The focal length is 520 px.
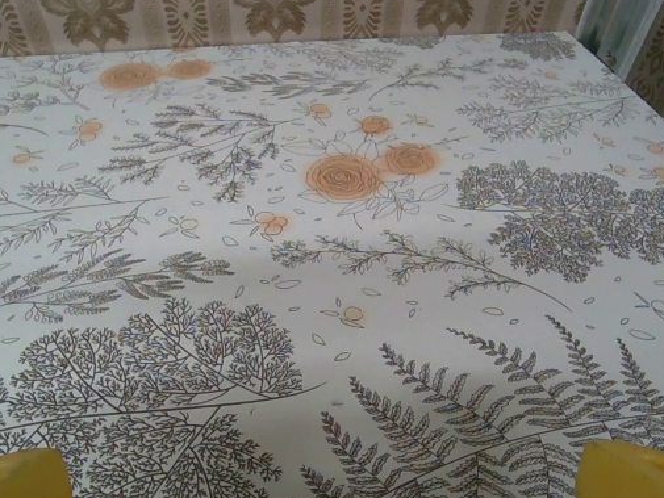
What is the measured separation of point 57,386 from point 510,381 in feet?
0.56

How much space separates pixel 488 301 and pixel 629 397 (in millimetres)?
63

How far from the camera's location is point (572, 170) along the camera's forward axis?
0.29 metres

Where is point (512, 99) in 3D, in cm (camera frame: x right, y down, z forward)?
(11.9, -9.8, 34.5)

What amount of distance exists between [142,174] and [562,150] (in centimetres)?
23.9

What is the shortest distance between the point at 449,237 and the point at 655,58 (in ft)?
1.03

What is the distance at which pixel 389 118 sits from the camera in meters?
0.32

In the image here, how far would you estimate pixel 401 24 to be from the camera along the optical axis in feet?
1.45

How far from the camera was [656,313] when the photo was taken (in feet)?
0.72

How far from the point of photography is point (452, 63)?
1.250ft

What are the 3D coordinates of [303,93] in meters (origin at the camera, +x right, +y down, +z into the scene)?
(-0.019, -0.102, 0.342)

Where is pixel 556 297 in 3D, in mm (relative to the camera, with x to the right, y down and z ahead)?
(97, 21, 223)

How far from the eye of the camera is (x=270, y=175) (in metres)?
0.28

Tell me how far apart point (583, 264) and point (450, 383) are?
0.10m

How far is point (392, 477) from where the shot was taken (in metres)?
0.17

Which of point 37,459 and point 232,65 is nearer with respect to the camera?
point 37,459

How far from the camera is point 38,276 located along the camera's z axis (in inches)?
8.75

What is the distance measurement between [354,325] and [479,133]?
16.7 centimetres

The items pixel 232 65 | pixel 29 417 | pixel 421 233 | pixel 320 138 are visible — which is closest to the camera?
pixel 29 417

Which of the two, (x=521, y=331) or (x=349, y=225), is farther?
(x=349, y=225)

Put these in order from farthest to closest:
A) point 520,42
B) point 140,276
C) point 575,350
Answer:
point 520,42 → point 140,276 → point 575,350

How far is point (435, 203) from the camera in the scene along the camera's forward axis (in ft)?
0.88
